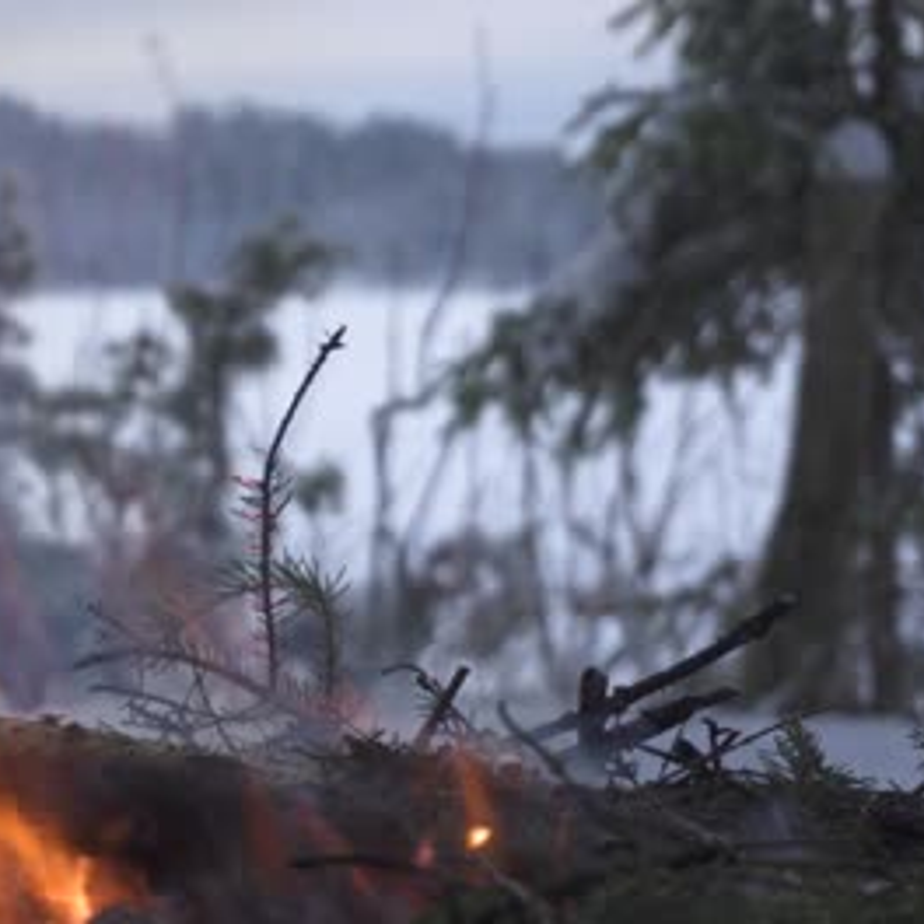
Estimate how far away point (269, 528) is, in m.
4.147
